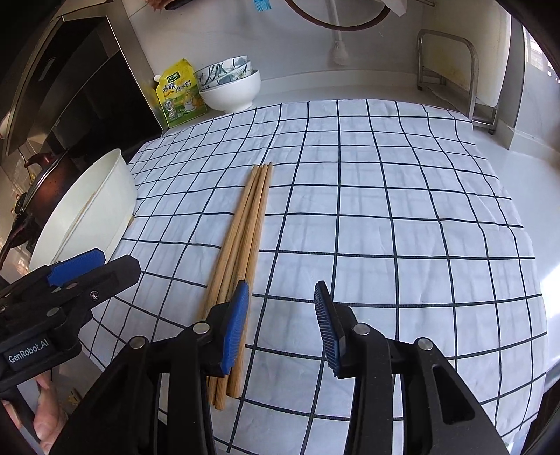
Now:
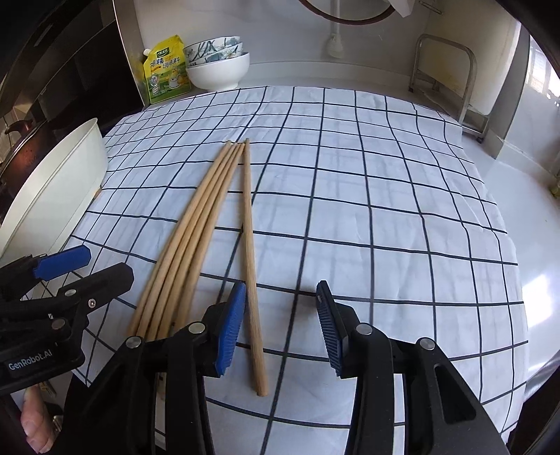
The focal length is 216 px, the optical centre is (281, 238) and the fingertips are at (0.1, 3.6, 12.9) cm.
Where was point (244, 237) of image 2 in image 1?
[279, 256]
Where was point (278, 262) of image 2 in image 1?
[312, 278]
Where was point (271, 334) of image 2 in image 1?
[309, 342]
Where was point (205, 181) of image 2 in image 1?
[239, 206]
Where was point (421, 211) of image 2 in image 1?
[439, 217]
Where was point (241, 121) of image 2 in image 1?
[262, 142]
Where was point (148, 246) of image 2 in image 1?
[190, 270]
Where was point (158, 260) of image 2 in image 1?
[205, 283]
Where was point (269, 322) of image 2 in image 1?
[307, 332]
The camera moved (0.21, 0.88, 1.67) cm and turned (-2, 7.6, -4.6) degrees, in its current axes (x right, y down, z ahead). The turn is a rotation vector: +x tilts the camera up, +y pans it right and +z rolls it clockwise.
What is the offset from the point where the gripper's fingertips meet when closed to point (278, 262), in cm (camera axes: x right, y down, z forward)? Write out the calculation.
Same point in image 1: (312, 278)
Lens distortion: small
Corrected for the turn = (312, 278) rotated by (2, -7.6, 4.6) degrees = (280, 271)
Disparity in y = 271 - 262 = 9 px, too small to triangulate
Estimated depth ≈ 13.9 cm
Right of the camera = (x - centre x) · depth / focal length = (278 - 281) · 13.9 / 216 = -0.2 cm
Down from the camera = (y - centre y) · depth / focal length = (262 - 238) · 13.9 / 216 = 1.5 cm
Offset = (right, down, depth) - fingertips = (-0.2, 1.5, 13.9) - (0.1, 3.6, 12.9) = (-0.3, -2.1, 1.0) cm
If I closed now, would that point be between the fingertips? maybe
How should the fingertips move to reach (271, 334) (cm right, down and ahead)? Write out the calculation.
Same point in image 1: (309, 342)
Lens distortion: small
Corrected for the turn = (309, 342) rotated by (2, -7.6, 4.6) degrees = (272, 333)
Disparity in x = 272 - 271 = 1 px, too small to triangulate
Estimated depth ≈ 11.3 cm
Right of the camera ≈ -0.6 cm
Down from the camera ≈ 5.4 cm
Offset = (right, down, depth) - fingertips = (-0.6, 5.4, 11.3) - (0.1, 3.6, 12.9) = (-0.7, 1.8, -1.6) cm
If I closed now, would that point be between the fingertips? maybe
